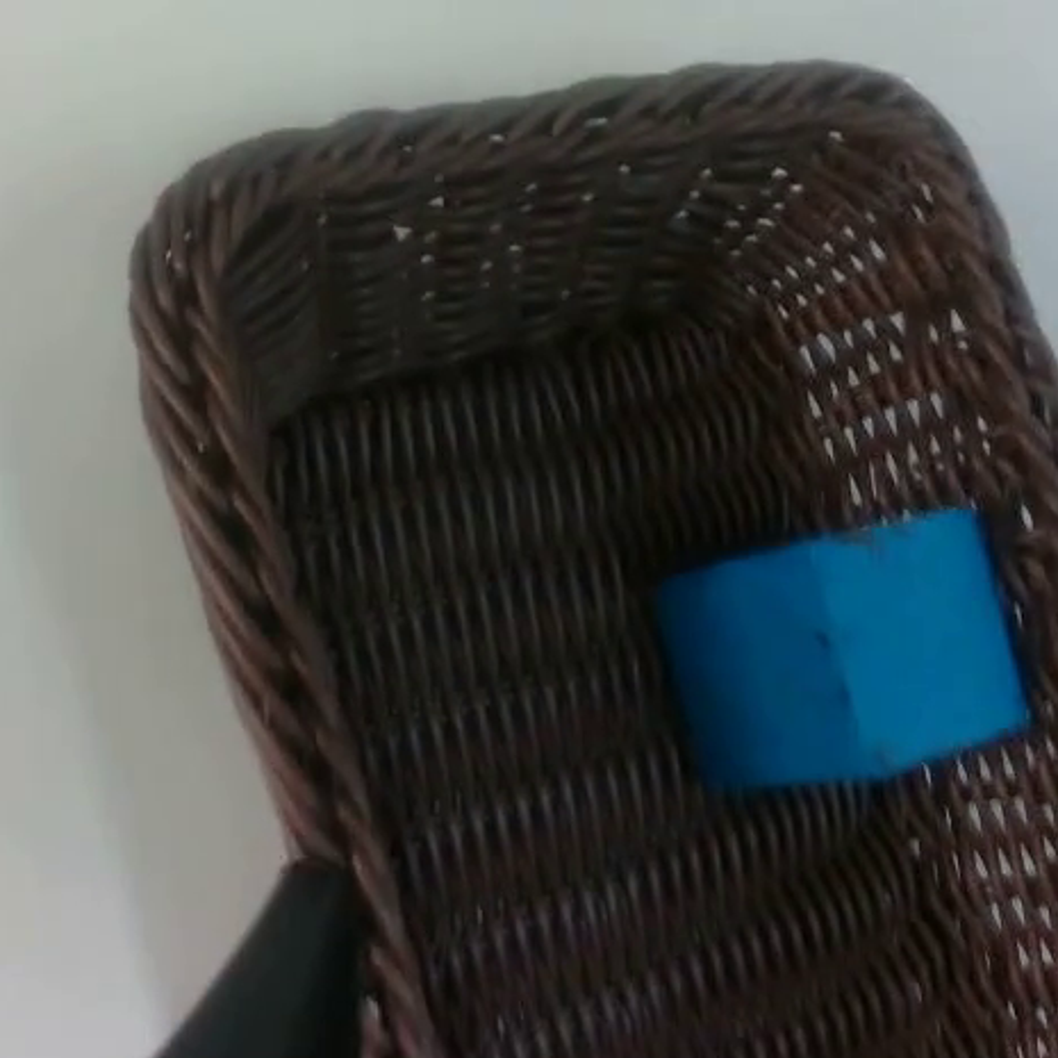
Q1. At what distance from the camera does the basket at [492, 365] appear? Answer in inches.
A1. 12.9 in

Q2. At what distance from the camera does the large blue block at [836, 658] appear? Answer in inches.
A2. 11.0 in

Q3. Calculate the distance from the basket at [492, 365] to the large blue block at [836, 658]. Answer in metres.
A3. 0.105 m

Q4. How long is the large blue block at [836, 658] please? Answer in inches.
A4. 2.8 in

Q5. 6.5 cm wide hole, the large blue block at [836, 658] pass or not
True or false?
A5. True

